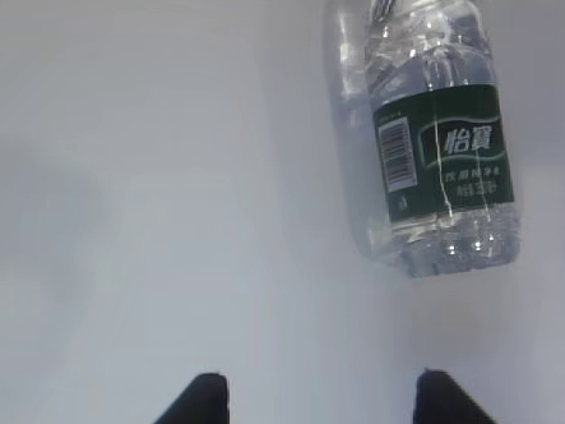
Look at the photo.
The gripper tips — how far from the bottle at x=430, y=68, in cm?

20.2

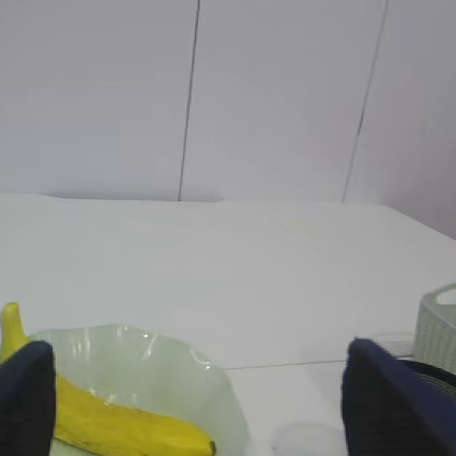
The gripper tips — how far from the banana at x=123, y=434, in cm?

31.1

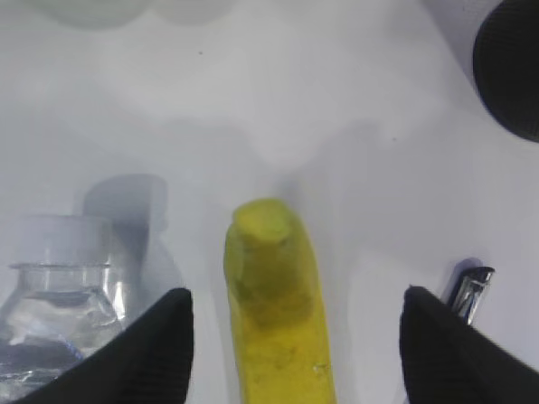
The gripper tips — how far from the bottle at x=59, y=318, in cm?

9.0

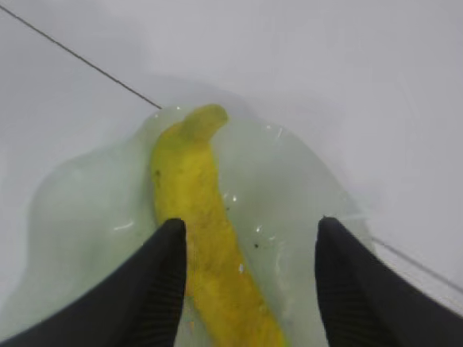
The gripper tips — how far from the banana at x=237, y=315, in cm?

13.3

